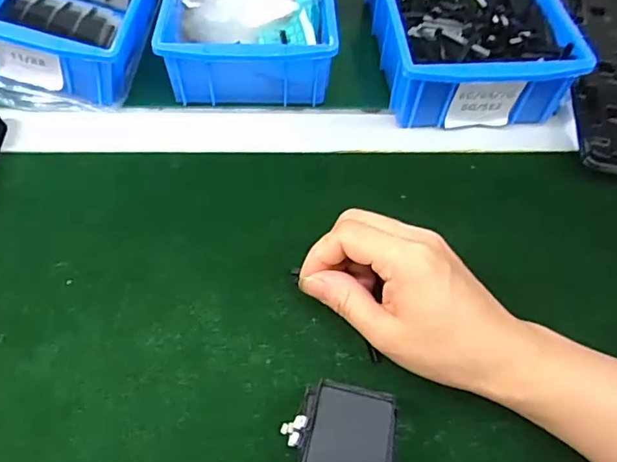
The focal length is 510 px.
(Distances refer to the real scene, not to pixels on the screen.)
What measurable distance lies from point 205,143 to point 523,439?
285mm

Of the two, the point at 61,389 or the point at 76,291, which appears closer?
the point at 61,389

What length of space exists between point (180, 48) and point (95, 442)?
25.7 cm

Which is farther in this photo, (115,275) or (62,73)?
(62,73)

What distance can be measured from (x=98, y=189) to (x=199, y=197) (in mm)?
73

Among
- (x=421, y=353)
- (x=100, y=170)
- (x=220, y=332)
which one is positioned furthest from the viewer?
(x=100, y=170)

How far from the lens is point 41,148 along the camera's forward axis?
386 mm

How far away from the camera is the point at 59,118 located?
15.79 inches

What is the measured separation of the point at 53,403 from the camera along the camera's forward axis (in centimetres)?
28.8

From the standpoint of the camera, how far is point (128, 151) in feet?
1.27

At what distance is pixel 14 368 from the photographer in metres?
0.30

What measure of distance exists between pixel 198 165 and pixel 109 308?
12.2cm

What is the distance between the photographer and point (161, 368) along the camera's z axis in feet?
0.98

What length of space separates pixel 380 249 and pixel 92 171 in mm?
230

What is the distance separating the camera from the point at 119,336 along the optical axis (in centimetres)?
30.9

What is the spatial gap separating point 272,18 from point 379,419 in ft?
1.06

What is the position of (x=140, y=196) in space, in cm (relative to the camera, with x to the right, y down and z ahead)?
(-12.0, -2.4, 36.1)

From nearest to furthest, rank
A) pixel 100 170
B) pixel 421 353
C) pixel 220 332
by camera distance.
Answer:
pixel 421 353, pixel 220 332, pixel 100 170

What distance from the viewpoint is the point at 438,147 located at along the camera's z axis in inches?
15.56

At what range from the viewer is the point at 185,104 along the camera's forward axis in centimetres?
40.9

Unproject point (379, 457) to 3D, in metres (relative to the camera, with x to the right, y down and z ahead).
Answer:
(0.034, 0.109, 0.256)

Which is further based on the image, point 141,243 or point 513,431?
point 141,243

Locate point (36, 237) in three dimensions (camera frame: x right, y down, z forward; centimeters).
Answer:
(-18.5, 0.4, 34.3)
